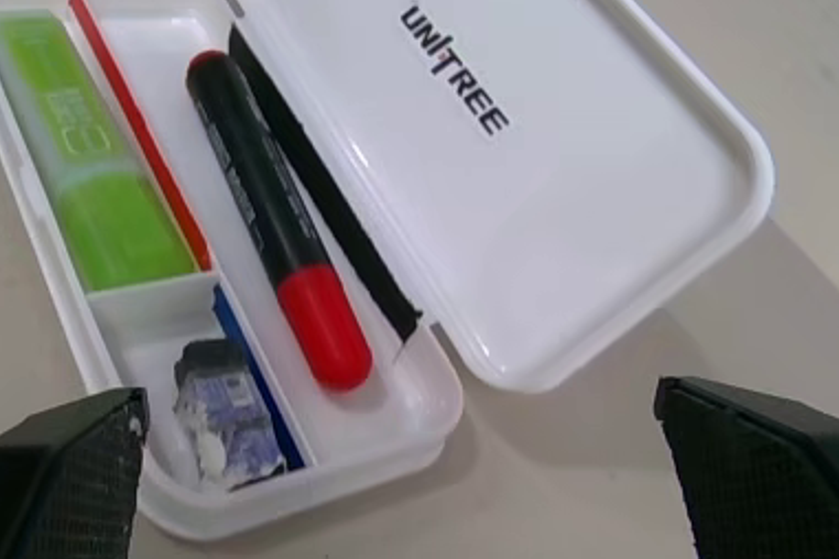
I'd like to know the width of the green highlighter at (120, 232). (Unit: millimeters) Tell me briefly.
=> The width of the green highlighter at (120, 232) is 26 mm.
